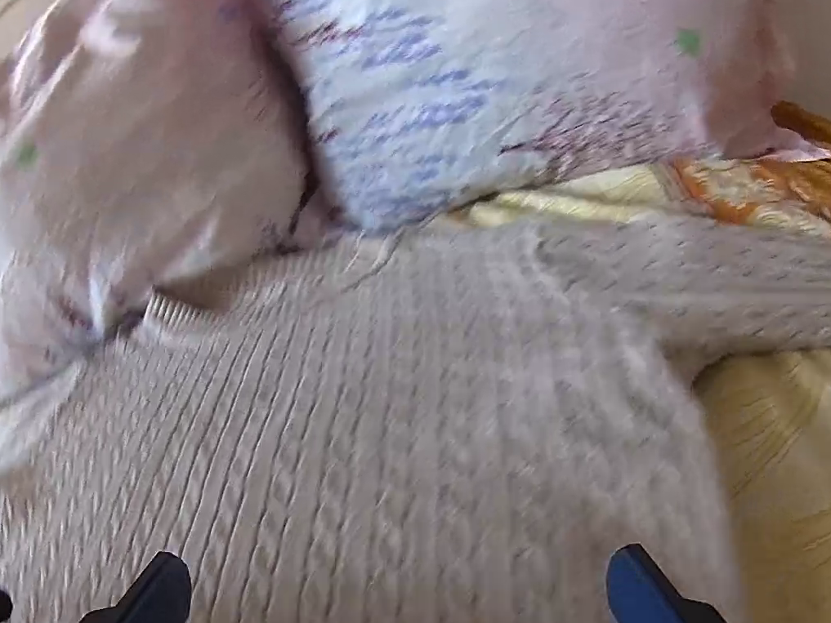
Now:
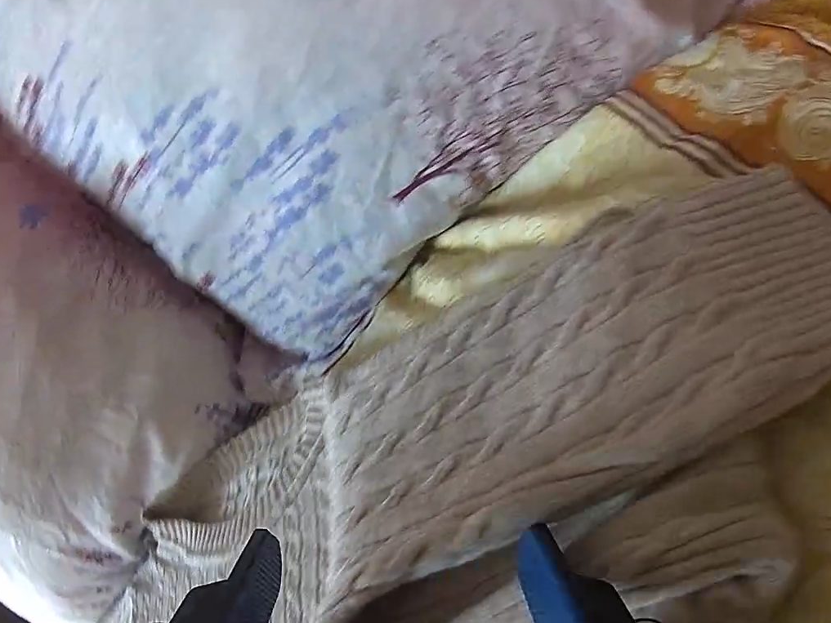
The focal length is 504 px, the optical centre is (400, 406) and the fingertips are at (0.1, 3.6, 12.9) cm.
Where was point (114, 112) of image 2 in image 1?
out of view
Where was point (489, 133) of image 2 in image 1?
[576, 143]
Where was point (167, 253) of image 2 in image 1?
[317, 98]
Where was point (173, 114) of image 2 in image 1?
[403, 16]
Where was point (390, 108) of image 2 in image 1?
[534, 96]
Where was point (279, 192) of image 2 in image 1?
[433, 103]
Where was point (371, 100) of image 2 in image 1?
[527, 84]
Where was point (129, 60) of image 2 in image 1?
out of view
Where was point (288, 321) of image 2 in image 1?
[371, 192]
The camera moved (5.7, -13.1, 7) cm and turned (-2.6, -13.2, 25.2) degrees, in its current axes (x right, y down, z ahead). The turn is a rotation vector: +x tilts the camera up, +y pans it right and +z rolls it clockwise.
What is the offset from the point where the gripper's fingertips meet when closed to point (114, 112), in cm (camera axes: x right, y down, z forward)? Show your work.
In image 1: out of view, so can't triangulate
Depth ≈ 20.7 cm
Right of the camera ≈ -15.6 cm
Down from the camera ≈ -16.1 cm
From the fingertips = (right, down, depth) - fingertips = (-15.6, -16.1, 20.7) - (0.1, 3.6, 12.9) = (-15.7, -19.7, 7.8) cm
Would the fingertips close on that exact spot? no
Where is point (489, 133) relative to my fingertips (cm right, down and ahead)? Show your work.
In image 1: (576, 143)
Lens distortion: too large to triangulate
Depth ≈ 21.4 cm
Right of the camera ≈ 4.3 cm
Down from the camera ≈ -13.2 cm
From the fingertips = (right, down, depth) - fingertips = (4.3, -13.2, 21.4) - (0.1, 3.6, 12.9) = (4.2, -16.8, 8.5) cm
Would the fingertips close on that exact spot? no
